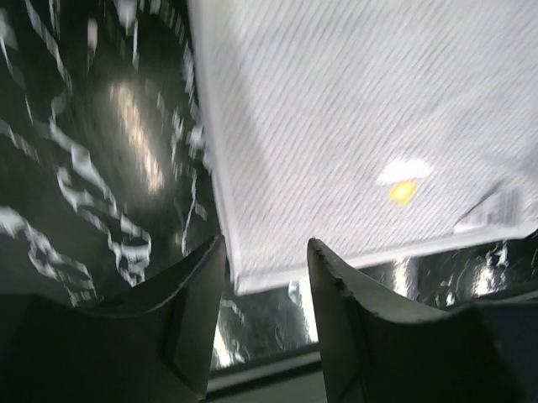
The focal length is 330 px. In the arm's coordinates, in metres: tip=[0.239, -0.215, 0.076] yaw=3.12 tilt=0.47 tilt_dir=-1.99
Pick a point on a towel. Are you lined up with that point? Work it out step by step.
Towel: pixel (353, 126)
Spot straight below the gripper: (247, 190)
Error right in the picture ≈ 0.067 m
Error up in the picture ≈ 0.039 m
Picture right, in the arm's axes = (cos(yaw), sin(yaw)) = (cos(3.12), sin(3.12)) = (-1.000, 0.022)
Picture up, in the arm's axes = (-sin(yaw), cos(yaw)) = (-0.022, -1.000)
Move = error right × picture right + error up × picture up = 0.067 × (-1.000, 0.022) + 0.039 × (-0.022, -1.000) = (-0.068, -0.038) m
New position = tip + move = (0.239, -0.215) + (-0.068, -0.038) = (0.171, -0.253) m
Length of the move = √((-0.068)² + (-0.038)²) = 0.078 m
Lined up (within 0.02 m)? 0.078 ≥ 0.02, so no
